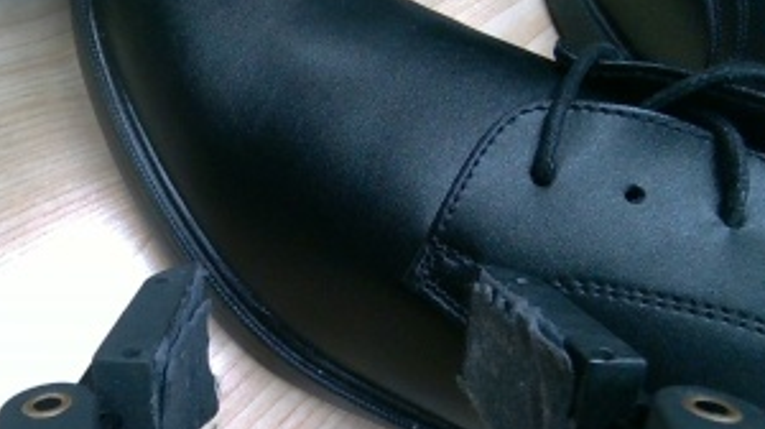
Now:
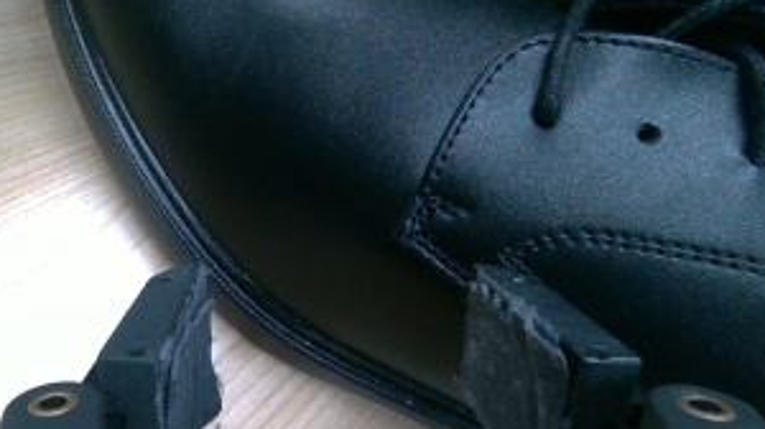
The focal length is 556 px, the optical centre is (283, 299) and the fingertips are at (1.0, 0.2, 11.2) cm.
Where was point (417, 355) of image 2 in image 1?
[422, 385]
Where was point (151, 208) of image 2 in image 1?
[166, 228]
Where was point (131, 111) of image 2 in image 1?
[155, 148]
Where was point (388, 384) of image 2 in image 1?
[396, 410]
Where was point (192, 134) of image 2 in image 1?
[216, 177]
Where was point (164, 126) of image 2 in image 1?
[190, 168]
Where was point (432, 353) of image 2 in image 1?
[438, 384]
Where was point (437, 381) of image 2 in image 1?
[441, 408]
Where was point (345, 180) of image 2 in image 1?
[359, 225]
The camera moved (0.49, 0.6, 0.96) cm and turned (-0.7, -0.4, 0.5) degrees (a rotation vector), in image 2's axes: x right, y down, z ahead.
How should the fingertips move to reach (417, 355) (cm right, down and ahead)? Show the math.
Same point in image 1: (422, 385)
Lens distortion: small
With the camera's turn undone = (422, 385) rotated by (0.7, 0.4, -0.5) degrees = (427, 377)
Disparity in y = 377 - 355 = 22 px
Pixels from centre = 377 - 299 = 78 px
Depth = (focal length * move down - pixels from centre * move ahead) / disparity = (556 * 0.6 - 78 * 0.96) / 22 = (333.6 - 74.88) / 22 = 258.72 / 22 = 11.8 cm
Right of the camera = (x - centre x) * depth / focal length = (417 - 283) * 11.8 / 556 = 2.8 cm
Down from the camera = (y - centre y) * depth / focal length = (355 - 299) * 11.8 / 556 = 1.2 cm
From the fingertips = (right, down, depth) - fingertips = (2.8, 1.2, 11.8) - (1.0, 0.2, 11.2) = (1.8, 1.0, 0.6) cm
Between the fingers? maybe
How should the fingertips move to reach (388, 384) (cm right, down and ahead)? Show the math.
Same point in image 1: (396, 410)
Lens distortion: small
With the camera's turn undone = (396, 410) rotated by (0.7, 0.4, -0.5) degrees = (401, 402)
Disparity in y = 402 - 384 = 18 px
Pixels from centre = 402 - 299 = 103 px
Depth = (focal length * move down - pixels from centre * move ahead) / disparity = (556 * 0.6 - 103 * 0.96) / 18 = (333.6 - 98.88) / 18 = 234.72 / 18 = 13.0 cm
Right of the camera = (x - centre x) * depth / focal length = (388 - 283) * 13.0 / 556 = 2.5 cm
Down from the camera = (y - centre y) * depth / focal length = (384 - 299) * 13.0 / 556 = 2.0 cm
From the fingertips = (right, down, depth) - fingertips = (2.5, 2.0, 13.0) - (1.0, 0.2, 11.2) = (1.5, 1.8, 1.8) cm
Between the fingers? no
